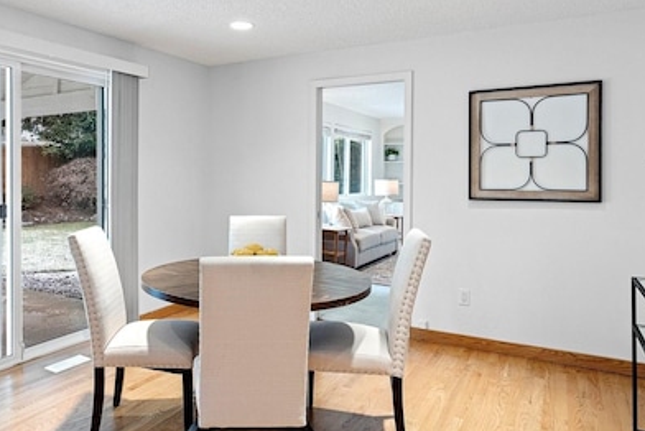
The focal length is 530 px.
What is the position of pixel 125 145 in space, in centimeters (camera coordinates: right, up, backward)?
(-158, 56, -405)

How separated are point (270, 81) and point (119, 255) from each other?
2093 millimetres

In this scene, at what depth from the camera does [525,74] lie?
3949mm

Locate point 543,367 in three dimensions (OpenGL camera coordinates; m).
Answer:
(1.46, -1.01, -3.87)

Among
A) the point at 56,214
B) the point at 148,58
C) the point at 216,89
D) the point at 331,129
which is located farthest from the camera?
the point at 331,129

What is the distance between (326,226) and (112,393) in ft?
14.5

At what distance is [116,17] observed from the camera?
133 inches

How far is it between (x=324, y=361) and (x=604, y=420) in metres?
1.62

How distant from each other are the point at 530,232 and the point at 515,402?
1260 millimetres

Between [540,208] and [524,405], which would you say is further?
[540,208]

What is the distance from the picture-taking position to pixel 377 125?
11410mm

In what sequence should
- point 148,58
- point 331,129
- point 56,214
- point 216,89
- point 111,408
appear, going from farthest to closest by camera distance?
point 331,129 > point 216,89 > point 148,58 > point 56,214 > point 111,408

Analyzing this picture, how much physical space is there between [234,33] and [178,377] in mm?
2493

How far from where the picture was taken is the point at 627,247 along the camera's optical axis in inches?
148

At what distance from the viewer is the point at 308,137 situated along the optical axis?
15.5 ft

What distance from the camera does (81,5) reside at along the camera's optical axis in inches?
123

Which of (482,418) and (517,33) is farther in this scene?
(517,33)

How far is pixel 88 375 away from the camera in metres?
3.23

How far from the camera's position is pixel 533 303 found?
4.02 metres

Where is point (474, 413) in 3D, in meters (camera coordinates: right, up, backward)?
(0.80, -1.06, -3.06)

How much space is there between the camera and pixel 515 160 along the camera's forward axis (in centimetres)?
400

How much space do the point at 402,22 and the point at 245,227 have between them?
1830mm

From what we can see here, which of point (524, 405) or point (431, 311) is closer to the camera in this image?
point (524, 405)
